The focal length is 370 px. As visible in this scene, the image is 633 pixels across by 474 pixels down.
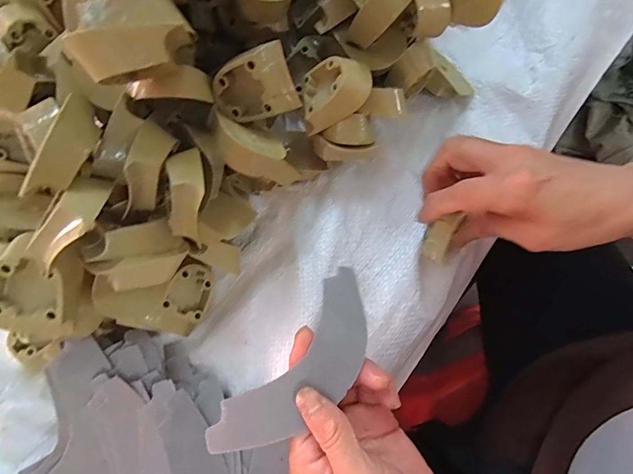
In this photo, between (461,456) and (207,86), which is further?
(461,456)

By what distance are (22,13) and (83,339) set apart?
0.23 m

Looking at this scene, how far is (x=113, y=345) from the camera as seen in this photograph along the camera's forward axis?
9.75 inches

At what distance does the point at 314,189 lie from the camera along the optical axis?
12.12 inches

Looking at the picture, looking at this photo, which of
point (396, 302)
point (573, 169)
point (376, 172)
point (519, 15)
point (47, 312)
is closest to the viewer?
point (47, 312)

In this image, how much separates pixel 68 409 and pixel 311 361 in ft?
0.51

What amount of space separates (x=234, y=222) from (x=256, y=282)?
5.7 cm

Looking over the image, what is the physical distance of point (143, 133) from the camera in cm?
21.1

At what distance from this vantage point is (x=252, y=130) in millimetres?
250

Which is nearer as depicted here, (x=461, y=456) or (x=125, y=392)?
(x=125, y=392)

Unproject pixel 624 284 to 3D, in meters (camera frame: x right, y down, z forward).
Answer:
(0.358, 0.056, 0.436)

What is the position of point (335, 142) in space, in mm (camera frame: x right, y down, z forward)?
(13, -68, 268)

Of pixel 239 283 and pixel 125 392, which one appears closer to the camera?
pixel 125 392

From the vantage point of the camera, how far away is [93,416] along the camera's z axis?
233mm

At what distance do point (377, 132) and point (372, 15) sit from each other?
91 millimetres

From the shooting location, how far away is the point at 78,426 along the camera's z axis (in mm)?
232

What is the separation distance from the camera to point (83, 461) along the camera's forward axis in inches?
9.20

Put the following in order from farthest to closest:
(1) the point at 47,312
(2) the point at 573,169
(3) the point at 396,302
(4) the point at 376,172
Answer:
(4) the point at 376,172 > (3) the point at 396,302 > (2) the point at 573,169 > (1) the point at 47,312

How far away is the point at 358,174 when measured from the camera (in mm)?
304

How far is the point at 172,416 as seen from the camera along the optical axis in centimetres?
23.2

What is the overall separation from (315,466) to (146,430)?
0.11 m

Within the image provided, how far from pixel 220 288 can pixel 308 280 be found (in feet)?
0.24

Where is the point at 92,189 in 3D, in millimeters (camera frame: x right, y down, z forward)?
(-118, -25, 197)
